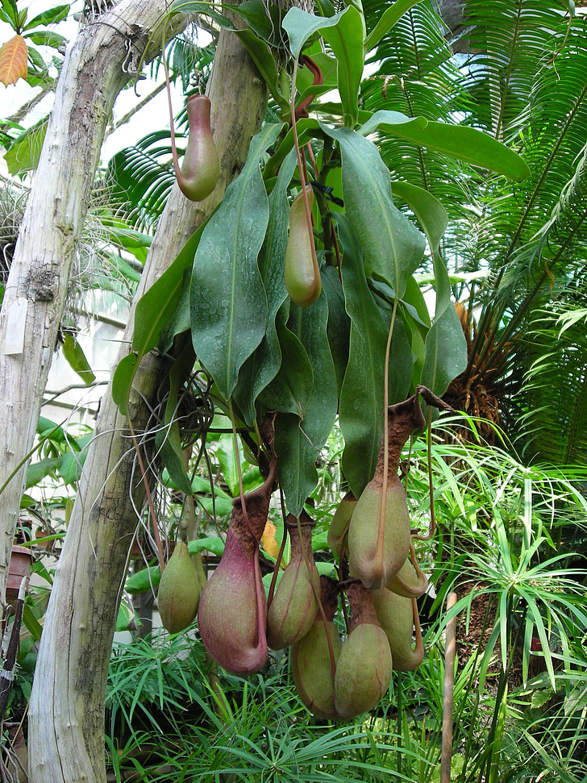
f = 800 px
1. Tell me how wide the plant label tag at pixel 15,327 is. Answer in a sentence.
To grasp the plant label tag at pixel 15,327, the gripper must open about 1.0 inches.
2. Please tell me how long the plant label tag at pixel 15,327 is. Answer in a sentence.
Measured end to end, the plant label tag at pixel 15,327 is approximately 3.4 inches.
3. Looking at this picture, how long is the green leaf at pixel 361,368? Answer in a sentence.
The true length of the green leaf at pixel 361,368, not its pixel size, is 13.9 inches.
